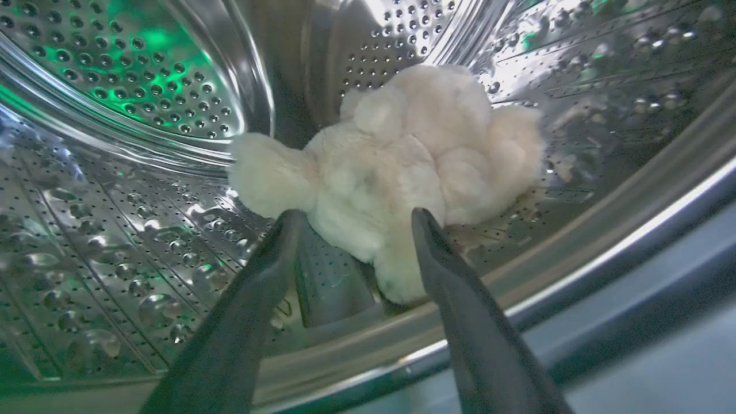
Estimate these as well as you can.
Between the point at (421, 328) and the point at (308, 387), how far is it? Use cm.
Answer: 5.6
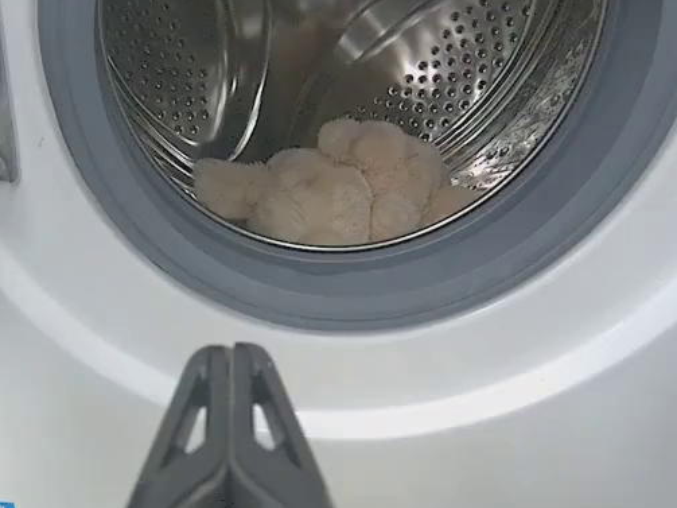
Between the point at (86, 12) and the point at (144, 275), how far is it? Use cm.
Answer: 15.6
